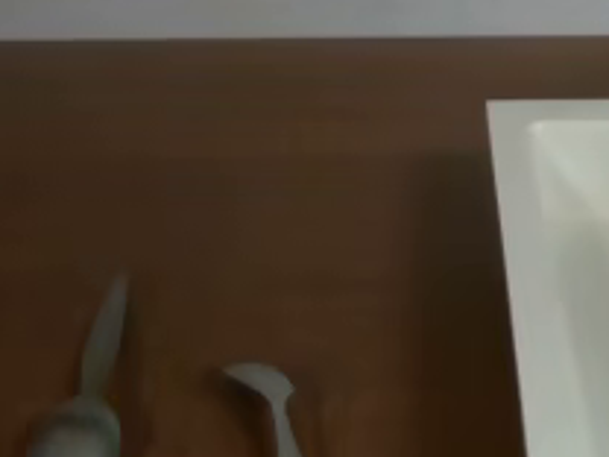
(1) Would the spot at pixel (x=229, y=42) be more than 30 inches from the camera in this shot? Write 1 for yes and 0 for no.
Solution: 0
(2) closer one? the spot at pixel (x=279, y=183) / the spot at pixel (x=133, y=353)
Answer in a sentence.
Solution: Comparing the spot at pixel (x=279, y=183) with the spot at pixel (x=133, y=353), the nearer to the camera is the spot at pixel (x=133, y=353).
(3) Which has more distance from the camera: the spot at pixel (x=171, y=209) or the spot at pixel (x=320, y=4)? Answer in a sentence.
Solution: Of the pair the spot at pixel (x=320, y=4) and the spot at pixel (x=171, y=209), the one farther out is the spot at pixel (x=320, y=4).
(4) Tell me the distance from the viewpoint to the spot at pixel (x=109, y=256). Roughly is fine. Answer in a sentence.
Solution: Relative to the camera, the spot at pixel (x=109, y=256) sits at a depth of 18 inches.
(5) Give the depth of the spot at pixel (x=273, y=250) relative to the camera. Roughly is fine. Answer in a sentence.
Solution: The estimated depth of the spot at pixel (x=273, y=250) from the camera is 17 inches.
(6) how far is the spot at pixel (x=133, y=353) from the spot at pixel (x=320, y=4) in real life
Roughly is fine. Answer in a sentence.
Solution: The actual distance between the spot at pixel (x=320, y=4) and the spot at pixel (x=133, y=353) is close to 12 inches.
